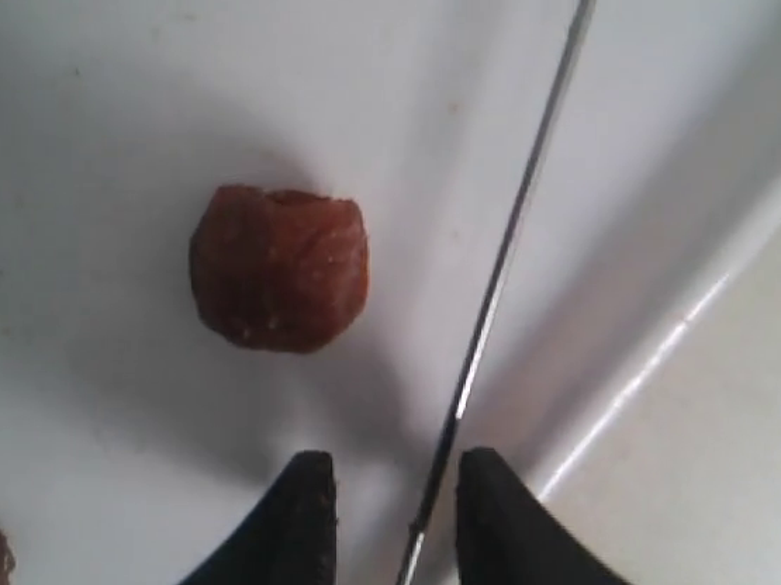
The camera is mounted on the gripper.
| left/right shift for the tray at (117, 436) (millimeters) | 50 left |
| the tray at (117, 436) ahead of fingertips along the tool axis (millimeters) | 8 |
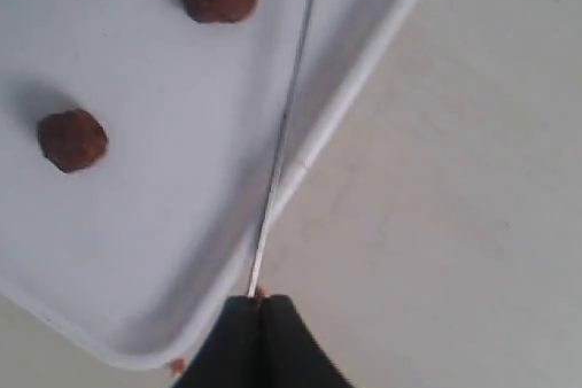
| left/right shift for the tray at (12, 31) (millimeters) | 98 left |
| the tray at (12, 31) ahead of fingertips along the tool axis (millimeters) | 137 |
